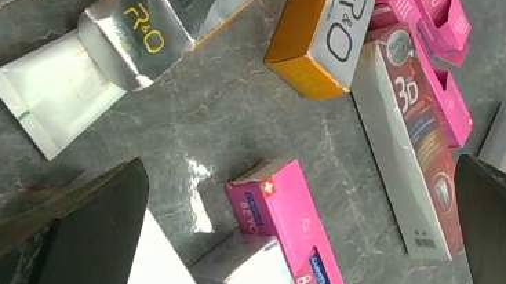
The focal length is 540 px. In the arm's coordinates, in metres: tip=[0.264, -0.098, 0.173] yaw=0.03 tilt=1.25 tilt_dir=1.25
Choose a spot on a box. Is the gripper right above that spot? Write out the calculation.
Box: pixel (272, 200)
Spot straight below the gripper: (58, 193)
Gap right in the image ~ 0.114 m
Gap up in the image ~ -0.001 m
Image right, in the arm's axes = (cos(yaw), sin(yaw)) = (cos(0.03), sin(0.03)) = (1.000, 0.030)
Image up, in the arm's axes = (-sin(yaw), cos(yaw)) = (-0.030, 1.000)
Move = gap right * image right + gap up * image up = 0.114 * (1.000, 0.030) + (-0.001) * (-0.030, 1.000) = (0.114, 0.002) m
Goal = tip + move = (0.264, -0.098) + (0.114, 0.002) = (0.378, -0.096) m
Length of the move = sqrt(0.114**2 + 0.002**2) = 0.114 m
Lined up (within 0.02 m)? 0.114 >= 0.02, so no
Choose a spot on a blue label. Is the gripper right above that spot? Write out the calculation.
Blue label: pixel (317, 266)
Spot straight below the gripper: (58, 193)
Gap right in the image ~ 0.158 m
Gap up in the image ~ -0.042 m
Image right, in the arm's axes = (cos(yaw), sin(yaw)) = (cos(0.03), sin(0.03)) = (1.000, 0.030)
Image up, in the arm's axes = (-sin(yaw), cos(yaw)) = (-0.030, 1.000)
Move = gap right * image right + gap up * image up = 0.158 * (1.000, 0.030) + (-0.042) * (-0.030, 1.000) = (0.159, -0.037) m
Goal = tip + move = (0.264, -0.098) + (0.159, -0.037) = (0.423, -0.135) m
Length of the move = sqrt(0.159**2 + (-0.037)**2) = 0.163 m
Lined up (within 0.02 m)? 0.163 >= 0.02, so no
